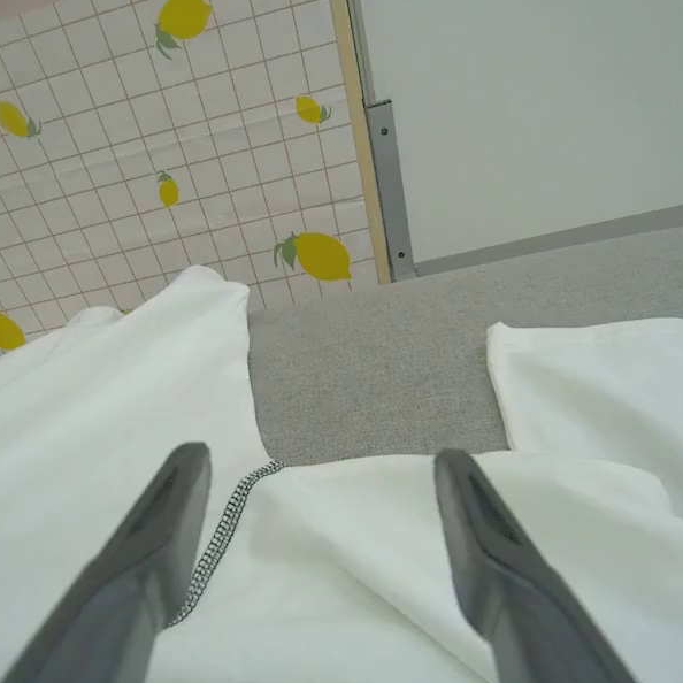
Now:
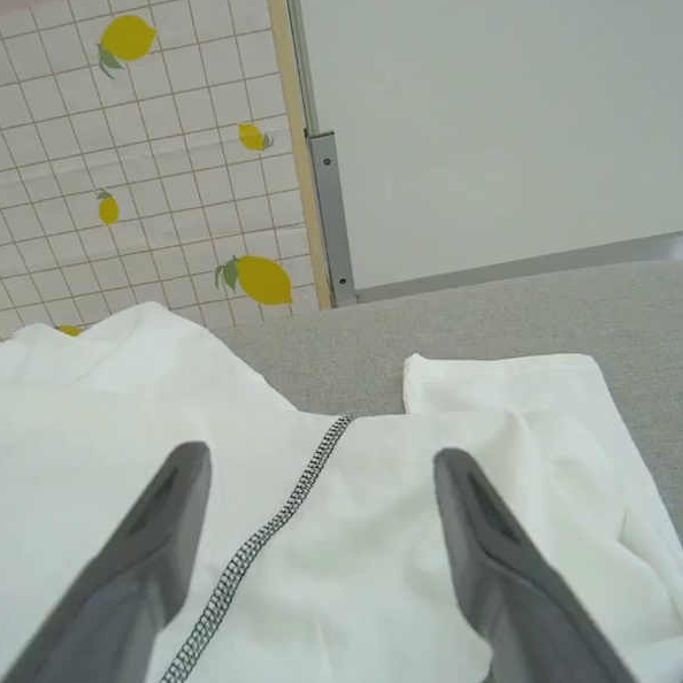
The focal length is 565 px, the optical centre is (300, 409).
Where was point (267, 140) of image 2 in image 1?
[324, 113]
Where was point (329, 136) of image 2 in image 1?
[386, 105]
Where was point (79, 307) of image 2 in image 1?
[143, 290]
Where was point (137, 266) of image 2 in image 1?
[197, 247]
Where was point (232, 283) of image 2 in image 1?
[291, 261]
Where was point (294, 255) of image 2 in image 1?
[353, 230]
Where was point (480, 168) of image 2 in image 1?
[545, 130]
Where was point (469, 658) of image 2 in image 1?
hidden
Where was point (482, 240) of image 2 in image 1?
[548, 207]
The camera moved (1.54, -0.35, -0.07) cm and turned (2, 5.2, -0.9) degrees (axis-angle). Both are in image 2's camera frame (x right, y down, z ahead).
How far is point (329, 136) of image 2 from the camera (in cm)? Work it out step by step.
In image 1: (386, 105)
Lens distortion: small
Corrected for the turn = (386, 105) rotated by (-2, -5.2, 0.9) degrees = (338, 134)
Parallax in x = 338 − 329 = 9 px, too small to triangulate
Estimated depth ≈ 93.7 cm
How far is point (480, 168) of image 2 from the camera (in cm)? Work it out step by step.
In image 1: (545, 130)
Lens distortion: small
Corrected for the turn = (545, 130) rotated by (-2, -5.2, 0.9) degrees = (487, 166)
Parallax in x = 487 − 480 = 7 px, too small to triangulate
Estimated depth ≈ 100.1 cm
